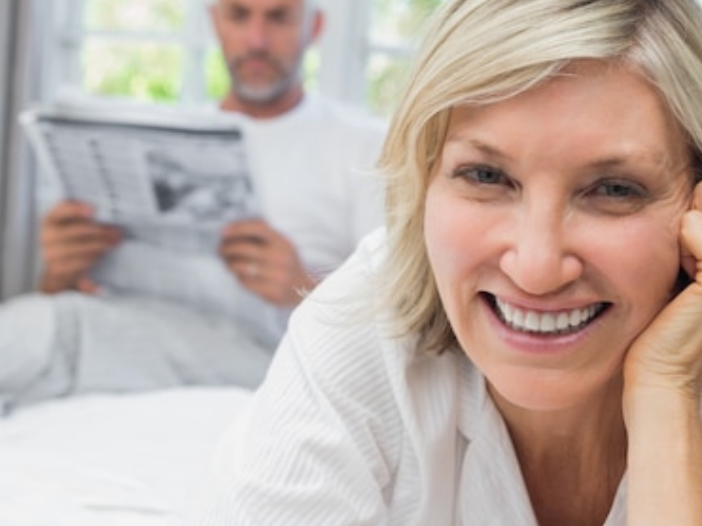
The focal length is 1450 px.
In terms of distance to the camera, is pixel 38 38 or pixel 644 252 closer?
pixel 644 252

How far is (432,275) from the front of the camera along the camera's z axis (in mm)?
1350

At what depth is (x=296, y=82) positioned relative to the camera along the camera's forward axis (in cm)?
331

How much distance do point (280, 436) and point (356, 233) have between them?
1.77 m

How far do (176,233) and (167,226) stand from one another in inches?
1.4

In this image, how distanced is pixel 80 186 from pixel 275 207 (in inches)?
16.1

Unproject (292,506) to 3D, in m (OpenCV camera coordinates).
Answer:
(-0.05, 0.21, 1.29)

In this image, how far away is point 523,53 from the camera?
115 cm

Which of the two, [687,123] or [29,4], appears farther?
[29,4]

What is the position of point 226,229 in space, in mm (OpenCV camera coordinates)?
(-244, -65, 2857)

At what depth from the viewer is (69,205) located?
2.98 m

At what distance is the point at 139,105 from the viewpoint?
3.39 meters

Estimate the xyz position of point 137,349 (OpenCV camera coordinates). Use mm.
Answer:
(-387, 156, 2653)

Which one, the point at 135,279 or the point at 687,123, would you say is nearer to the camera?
the point at 687,123

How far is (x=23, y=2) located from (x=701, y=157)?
2797mm

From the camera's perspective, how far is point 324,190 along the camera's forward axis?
3089mm

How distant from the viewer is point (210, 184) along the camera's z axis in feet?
9.15

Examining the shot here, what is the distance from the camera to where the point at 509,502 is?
55.0 inches

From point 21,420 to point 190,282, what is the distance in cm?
78

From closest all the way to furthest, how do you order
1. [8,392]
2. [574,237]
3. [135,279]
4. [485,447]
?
[574,237]
[485,447]
[8,392]
[135,279]

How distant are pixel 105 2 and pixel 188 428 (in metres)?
2.13

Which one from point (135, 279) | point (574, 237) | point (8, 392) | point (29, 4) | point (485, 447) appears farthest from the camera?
point (29, 4)

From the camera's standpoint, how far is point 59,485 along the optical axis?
5.62ft
